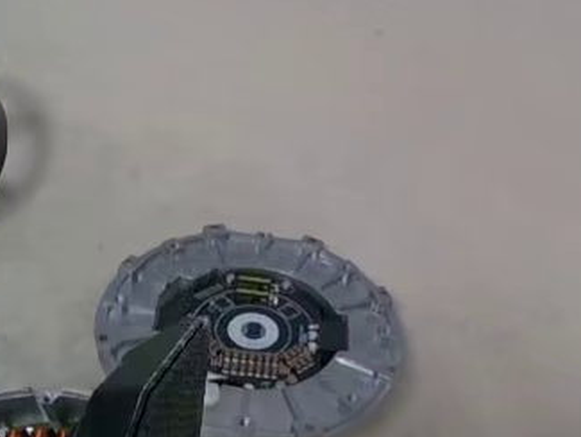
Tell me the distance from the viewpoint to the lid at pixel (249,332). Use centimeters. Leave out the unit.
21.3
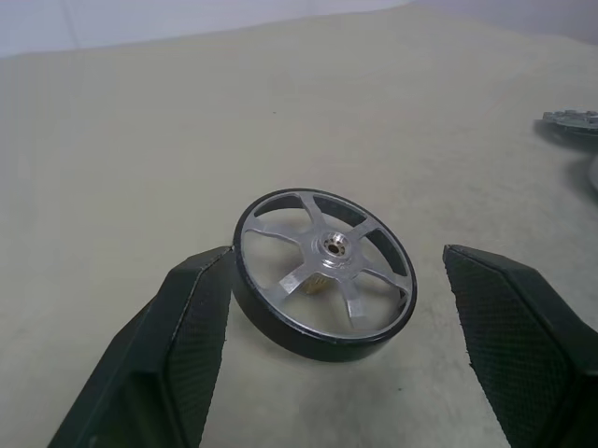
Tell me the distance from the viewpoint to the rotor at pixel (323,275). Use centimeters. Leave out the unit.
11.9
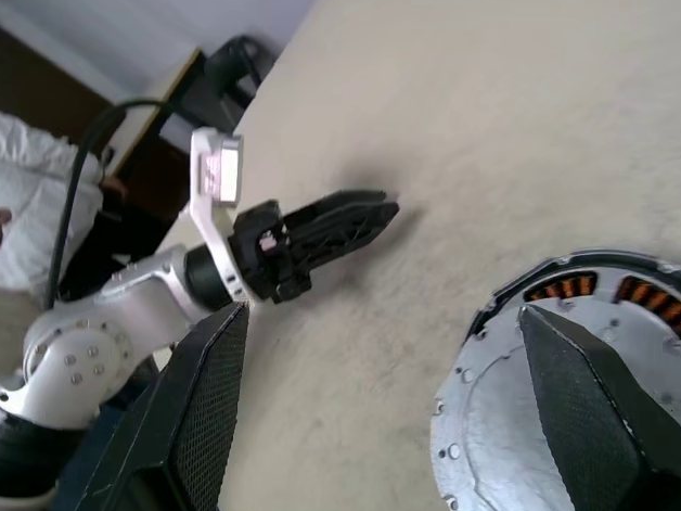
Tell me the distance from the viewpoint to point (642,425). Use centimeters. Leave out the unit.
6.5
